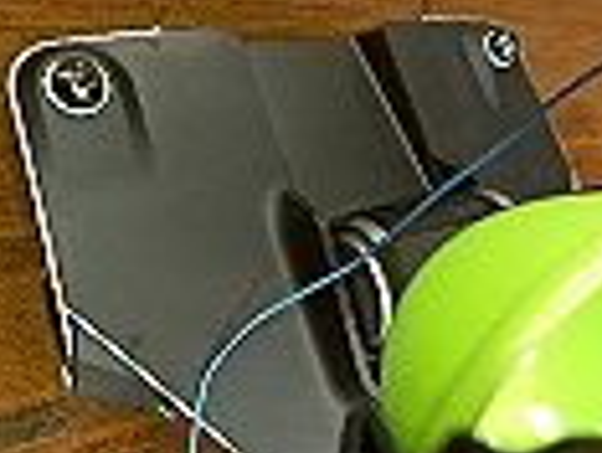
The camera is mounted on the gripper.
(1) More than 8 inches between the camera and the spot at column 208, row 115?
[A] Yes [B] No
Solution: A
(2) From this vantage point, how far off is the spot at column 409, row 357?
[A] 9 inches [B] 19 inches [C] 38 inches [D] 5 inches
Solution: D
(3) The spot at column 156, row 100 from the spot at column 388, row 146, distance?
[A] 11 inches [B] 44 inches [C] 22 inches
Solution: A
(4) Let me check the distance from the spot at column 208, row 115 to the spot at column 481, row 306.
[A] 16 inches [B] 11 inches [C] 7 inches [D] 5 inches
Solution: A
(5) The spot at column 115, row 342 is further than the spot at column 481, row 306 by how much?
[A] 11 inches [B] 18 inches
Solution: A
